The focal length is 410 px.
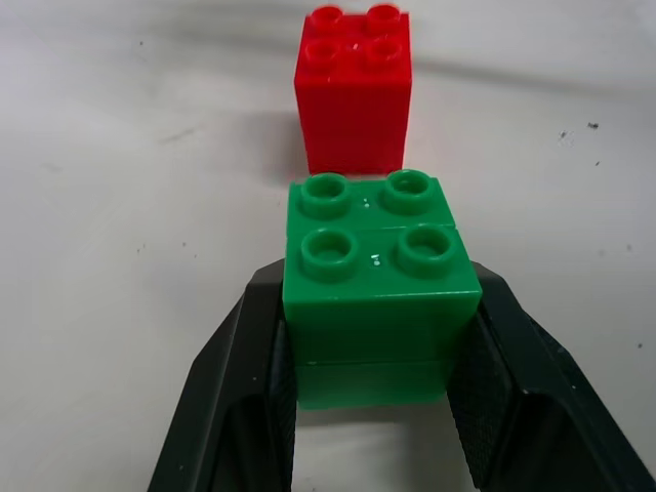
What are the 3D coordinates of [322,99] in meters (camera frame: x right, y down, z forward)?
(-0.001, -0.037, 0.102)

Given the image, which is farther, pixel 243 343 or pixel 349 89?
pixel 349 89

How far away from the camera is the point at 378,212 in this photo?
8.2 centimetres

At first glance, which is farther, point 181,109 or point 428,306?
point 181,109

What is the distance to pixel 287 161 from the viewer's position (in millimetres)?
134

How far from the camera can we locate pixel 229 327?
0.07 metres

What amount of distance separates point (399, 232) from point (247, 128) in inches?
3.42

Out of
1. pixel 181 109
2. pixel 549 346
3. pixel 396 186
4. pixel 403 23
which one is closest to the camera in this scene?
pixel 549 346

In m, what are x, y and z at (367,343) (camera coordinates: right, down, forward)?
(0.007, 0.018, 0.074)

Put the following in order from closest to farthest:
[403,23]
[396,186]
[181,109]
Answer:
[396,186] → [403,23] → [181,109]

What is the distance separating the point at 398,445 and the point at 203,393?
44 millimetres

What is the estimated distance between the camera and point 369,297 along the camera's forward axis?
67mm

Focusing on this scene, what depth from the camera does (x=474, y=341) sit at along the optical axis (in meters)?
0.07

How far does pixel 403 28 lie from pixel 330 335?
0.08 m

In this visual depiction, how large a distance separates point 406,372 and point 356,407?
1.4 centimetres

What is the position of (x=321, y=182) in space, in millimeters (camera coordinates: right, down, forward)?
(-1, -14, 87)

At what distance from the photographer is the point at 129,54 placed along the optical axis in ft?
0.56

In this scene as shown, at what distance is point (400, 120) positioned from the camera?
10.7cm

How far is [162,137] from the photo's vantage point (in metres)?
0.14

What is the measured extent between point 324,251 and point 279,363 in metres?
0.02

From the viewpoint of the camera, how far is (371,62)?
9.8 centimetres

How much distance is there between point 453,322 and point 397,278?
0.01 m
